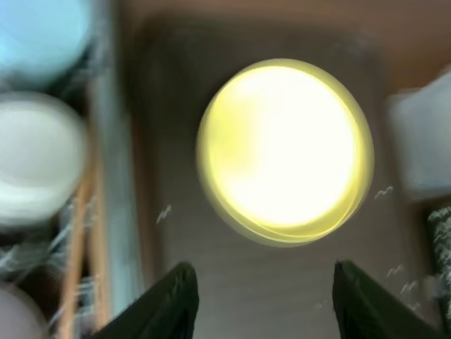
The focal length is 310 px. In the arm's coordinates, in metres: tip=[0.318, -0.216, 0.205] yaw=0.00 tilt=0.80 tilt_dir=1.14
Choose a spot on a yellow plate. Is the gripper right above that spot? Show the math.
Yellow plate: pixel (286, 144)
Going straight down, the gripper lands at: (169, 256)
Error right in the image ≈ 0.114 m
Error up in the image ≈ 0.118 m
Image right, in the arm's axes = (cos(yaw), sin(yaw)) = (cos(0.00), sin(0.00)) = (1.000, 0.000)
Image up, in the arm's axes = (-sin(yaw), cos(yaw)) = (0.000, 1.000)
Move = error right × image right + error up × image up = 0.114 × (1.000, 0.000) + 0.118 × (0.000, 1.000) = (0.114, 0.118) m
Goal = tip + move = (0.318, -0.216) + (0.114, 0.118) = (0.432, -0.098) m
Distance to move = √(0.114² + 0.118²) = 0.164 m
Lined up (within 0.02 m)? 0.164 ≥ 0.02, so no
